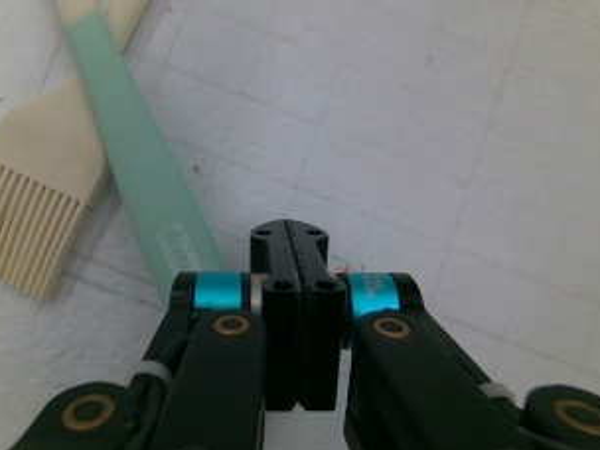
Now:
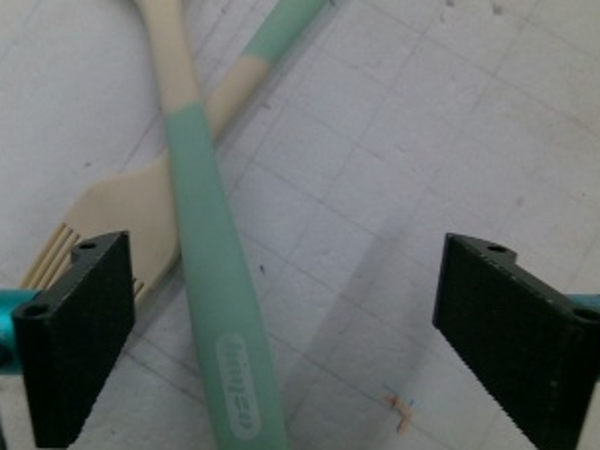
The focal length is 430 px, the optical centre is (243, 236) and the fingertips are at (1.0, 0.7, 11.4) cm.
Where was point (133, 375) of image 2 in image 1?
[89, 298]
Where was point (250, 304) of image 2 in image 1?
[187, 197]
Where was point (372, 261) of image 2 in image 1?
[300, 141]
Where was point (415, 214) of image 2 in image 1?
[333, 89]
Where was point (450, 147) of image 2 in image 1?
[356, 19]
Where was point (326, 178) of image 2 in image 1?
[242, 70]
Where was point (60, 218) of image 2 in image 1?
out of view
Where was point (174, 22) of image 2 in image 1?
out of view
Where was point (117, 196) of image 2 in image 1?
[34, 120]
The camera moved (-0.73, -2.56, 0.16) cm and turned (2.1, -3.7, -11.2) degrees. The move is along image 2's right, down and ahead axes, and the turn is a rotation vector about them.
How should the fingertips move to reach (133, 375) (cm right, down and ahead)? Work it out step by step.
Match in image 1: (89, 298)
Lens distortion: small
Without the rotation = (89, 298) rotated by (-2.1, 3.7, 11.2) degrees = (108, 285)
Shift in y = 285 - 375 = -90 px
Pixels from centre = 285 - 236 = 49 px
Depth = (focal length * move down - pixels from centre * move ahead) / shift = (430 * (-2.56) - 49 * 0.16) / (-90) = (-1100.8 - 7.84) / (-90) = -1108.64 / (-90) = 12.3 cm
Right of the camera = (x - centre x) * depth / focal length = (133 - 243) * 12.3 / 430 = -3.1 cm
Down from the camera = (y - centre y) * depth / focal length = (375 - 236) * 12.3 / 430 = 4.0 cm
From the fingertips = (right, down, depth) - fingertips = (-3.1, 4.0, 12.3) - (1.0, 0.7, 11.4) = (-4.1, 3.3, 0.9) cm
Would the fingertips close on that exact spot? no
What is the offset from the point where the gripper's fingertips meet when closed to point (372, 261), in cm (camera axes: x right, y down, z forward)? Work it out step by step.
Match in image 1: (300, 141)
Lens distortion: small
Without the rotation = (300, 141) rotated by (-2.1, 3.7, 11.2) degrees = (344, 172)
Shift in y = 172 - 261 = -89 px
Pixels from centre = 172 - 236 = -64 px
Depth = (focal length * move down - pixels from centre * move ahead) / shift = (430 * (-2.56) - (-64) * 0.16) / (-89) = (-1100.8 - (-10.24)) / (-89) = -1090.56 / (-89) = 12.3 cm
Right of the camera = (x - centre x) * depth / focal length = (372 - 243) * 12.3 / 430 = 3.7 cm
Down from the camera = (y - centre y) * depth / focal length = (261 - 236) * 12.3 / 430 = 0.7 cm
From the fingertips = (right, down, depth) - fingertips = (3.7, 0.7, 12.3) - (1.0, 0.7, 11.4) = (2.7, 0.0, 0.9) cm
Would the fingertips close on that exact spot? maybe
